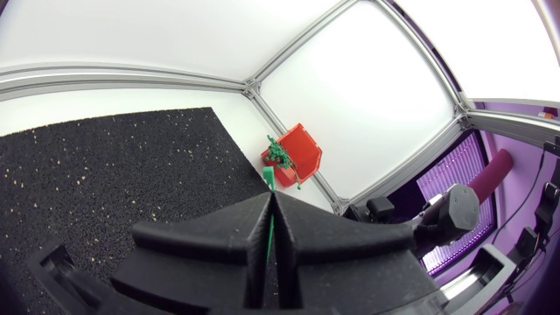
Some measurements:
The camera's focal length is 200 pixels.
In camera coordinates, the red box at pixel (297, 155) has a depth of 75.1 centimeters.
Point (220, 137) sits 49.3 centimeters from the camera.
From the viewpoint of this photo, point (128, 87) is 33.6 centimeters away.
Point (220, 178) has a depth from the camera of 40.0 centimeters.
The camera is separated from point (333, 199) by 83.5 centimeters.
